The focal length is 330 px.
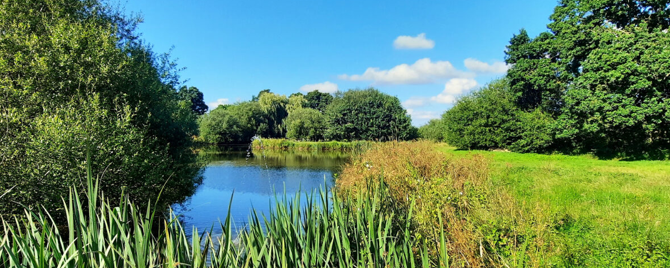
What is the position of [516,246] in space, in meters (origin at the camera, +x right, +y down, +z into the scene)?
(2.44, 1.55, 4.68)

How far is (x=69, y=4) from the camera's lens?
455 inches

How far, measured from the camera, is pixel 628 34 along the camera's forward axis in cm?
1869

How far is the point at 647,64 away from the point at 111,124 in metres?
23.5

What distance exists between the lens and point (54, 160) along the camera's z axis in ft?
26.7

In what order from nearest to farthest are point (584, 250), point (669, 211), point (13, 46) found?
point (584, 250) → point (669, 211) → point (13, 46)

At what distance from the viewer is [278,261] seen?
308 cm

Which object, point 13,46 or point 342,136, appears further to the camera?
point 342,136

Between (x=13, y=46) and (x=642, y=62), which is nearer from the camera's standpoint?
(x=13, y=46)

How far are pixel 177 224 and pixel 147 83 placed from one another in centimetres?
1210

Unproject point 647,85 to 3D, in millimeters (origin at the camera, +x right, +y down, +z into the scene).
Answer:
(15019, -2312, 17532)

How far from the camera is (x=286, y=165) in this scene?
2838 centimetres

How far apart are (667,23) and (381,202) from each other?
872 inches

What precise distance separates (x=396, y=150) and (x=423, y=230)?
767 centimetres

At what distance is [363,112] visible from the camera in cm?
4841

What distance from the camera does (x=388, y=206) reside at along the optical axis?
17.7 ft

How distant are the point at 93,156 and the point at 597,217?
12.1 m

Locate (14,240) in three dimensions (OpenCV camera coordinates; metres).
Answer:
(-2.02, 0.67, 1.91)

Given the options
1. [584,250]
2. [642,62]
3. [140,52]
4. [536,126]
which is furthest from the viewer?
[536,126]

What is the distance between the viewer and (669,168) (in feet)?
44.5

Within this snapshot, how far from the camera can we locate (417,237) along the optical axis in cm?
422

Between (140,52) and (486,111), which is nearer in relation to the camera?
(140,52)

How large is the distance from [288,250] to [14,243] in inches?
81.0
